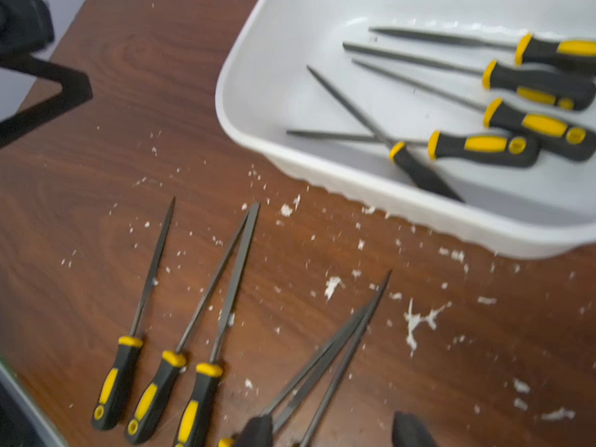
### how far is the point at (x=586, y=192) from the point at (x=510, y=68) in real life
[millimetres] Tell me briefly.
The distance of the point at (x=510, y=68) from the point at (x=586, y=192) is about 85 mm.

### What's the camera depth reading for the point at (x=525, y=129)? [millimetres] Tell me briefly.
Along the camera's viewing axis, the point at (x=525, y=129) is 196 mm out.

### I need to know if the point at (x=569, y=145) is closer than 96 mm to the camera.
No

